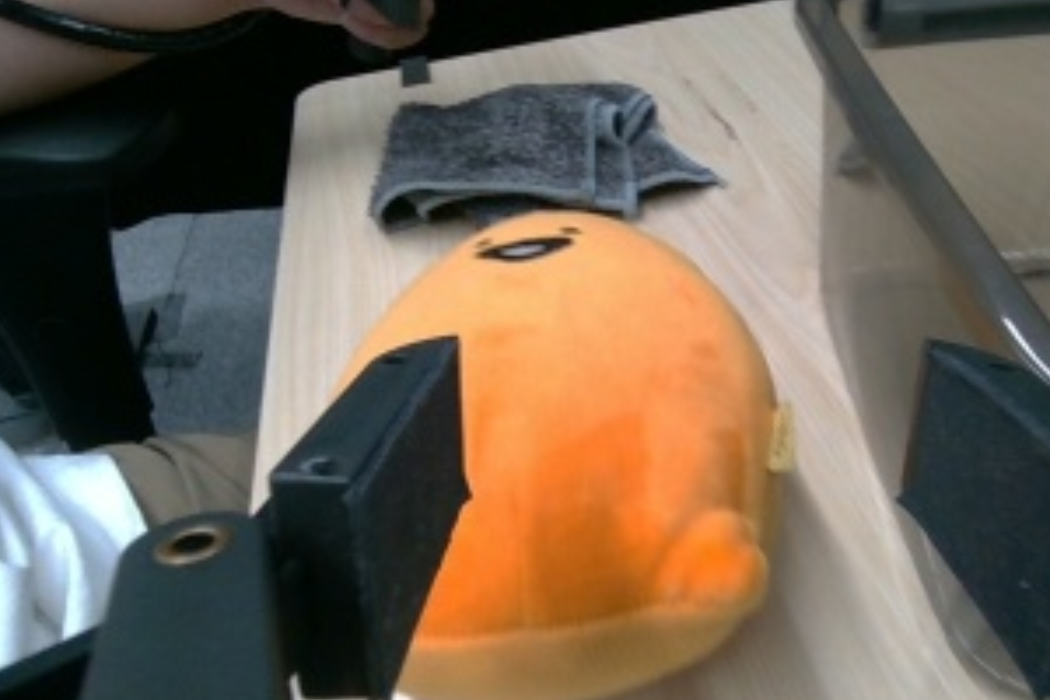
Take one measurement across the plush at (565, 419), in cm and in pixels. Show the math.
Real size ≈ 13.0 cm
Edges: (526, 219), (618, 690)
Size in pixels = √((618 − 526)² + (690 − 219)²) = 480 px
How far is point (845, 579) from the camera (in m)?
0.239
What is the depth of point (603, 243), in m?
0.218
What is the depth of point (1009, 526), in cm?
8.0
